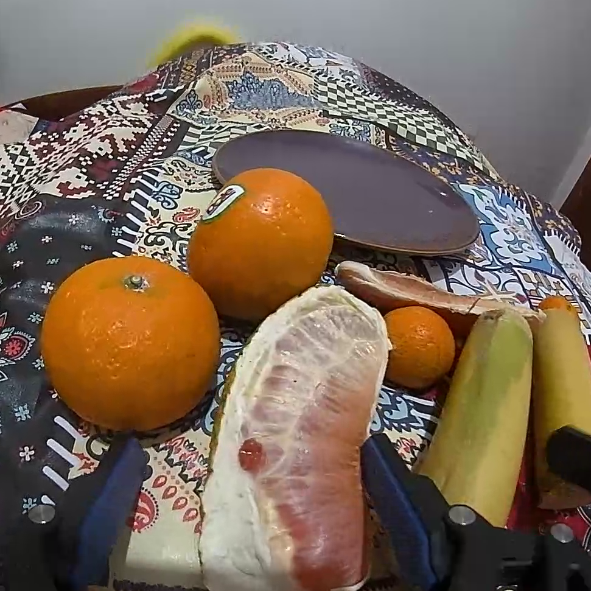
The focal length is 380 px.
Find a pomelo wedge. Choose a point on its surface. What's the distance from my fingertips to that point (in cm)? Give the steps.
Where the fingertips would meet: at (253, 440), depth ≈ 13.1 cm
Pomelo wedge: at (302, 438), depth ≈ 11.0 cm
Forward = object depth − fingertip depth = 11.0 − 13.1 = -2.1 cm
Right of the fingertips ≈ 1.5 cm
Down from the fingertips ≈ -0.6 cm
Straight-line distance = √(forward² + right² + down²) = √((-2.1)² + 1.5² + (-0.6)²) = 2.6 cm
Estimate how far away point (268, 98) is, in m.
0.414
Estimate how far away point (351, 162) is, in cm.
28.3
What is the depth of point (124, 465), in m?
0.094
